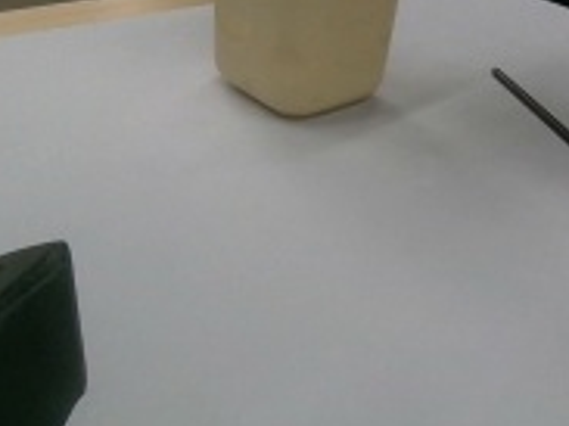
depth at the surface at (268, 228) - 11.6 inches.
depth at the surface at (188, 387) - 8.7 inches.
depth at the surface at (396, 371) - 9.2 inches.
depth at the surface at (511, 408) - 8.7 inches.
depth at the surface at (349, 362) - 9.3 inches.
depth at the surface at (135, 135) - 13.8 inches.
